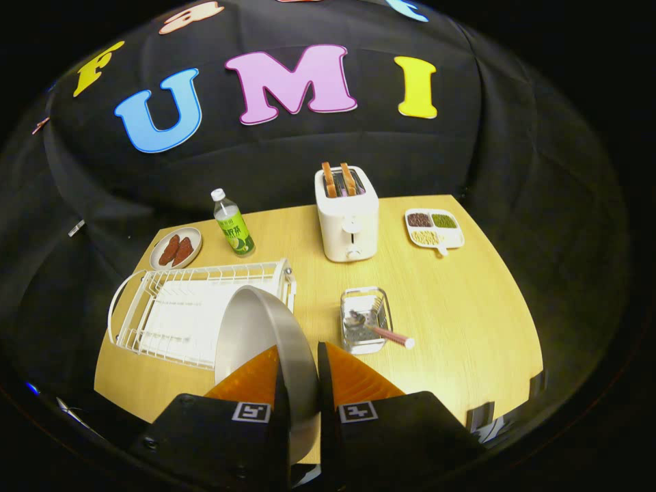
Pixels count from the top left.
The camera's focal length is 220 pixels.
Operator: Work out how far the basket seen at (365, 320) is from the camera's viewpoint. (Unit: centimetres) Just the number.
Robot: 35.9
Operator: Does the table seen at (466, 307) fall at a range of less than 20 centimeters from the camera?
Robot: No.
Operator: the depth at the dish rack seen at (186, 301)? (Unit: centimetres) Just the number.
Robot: 43.0
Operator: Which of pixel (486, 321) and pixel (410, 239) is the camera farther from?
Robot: pixel (410, 239)
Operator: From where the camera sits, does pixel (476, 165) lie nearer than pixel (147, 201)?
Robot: No.
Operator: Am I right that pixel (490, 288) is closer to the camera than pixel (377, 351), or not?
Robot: No.
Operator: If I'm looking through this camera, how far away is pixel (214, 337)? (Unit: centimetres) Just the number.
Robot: 36.2
